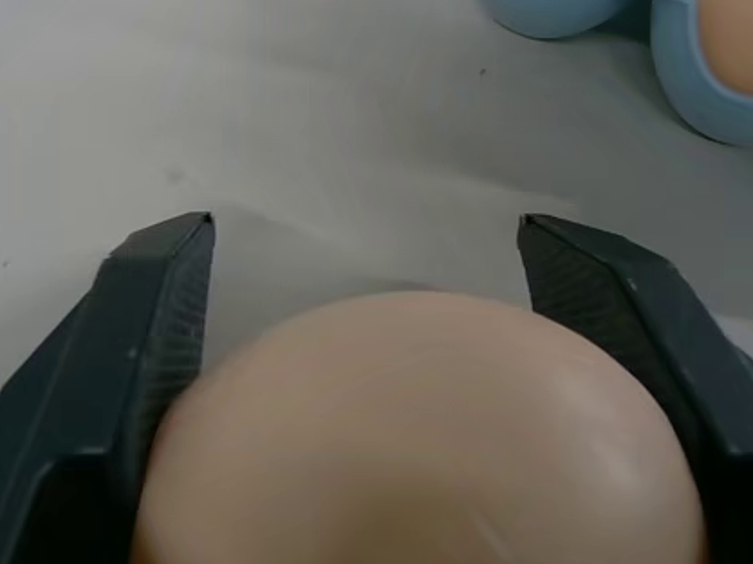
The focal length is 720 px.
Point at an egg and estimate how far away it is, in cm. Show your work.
Position in the image: (414, 458)
Endpoints: (150, 459), (685, 459)
Apparent size = 685 − 150 = 535 px
Real size ≈ 4.7 cm
Distance = focal length × real size / apparent size = 720 × 4.7 / 535 = 6.3 cm
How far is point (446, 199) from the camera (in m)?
0.120
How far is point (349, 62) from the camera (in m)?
0.143
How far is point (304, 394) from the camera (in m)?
0.062
